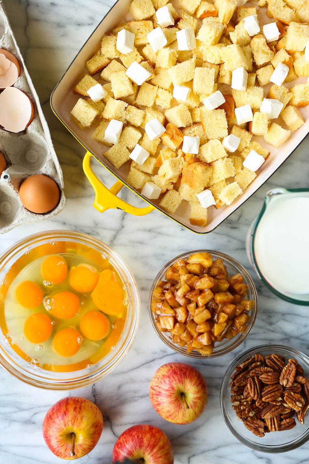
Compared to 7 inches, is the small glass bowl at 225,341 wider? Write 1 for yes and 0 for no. 0
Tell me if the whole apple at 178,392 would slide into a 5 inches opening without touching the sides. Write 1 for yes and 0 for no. 1
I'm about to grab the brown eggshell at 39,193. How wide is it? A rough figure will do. Around 2 inches across.
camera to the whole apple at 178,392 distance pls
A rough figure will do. 23 inches, roughly.
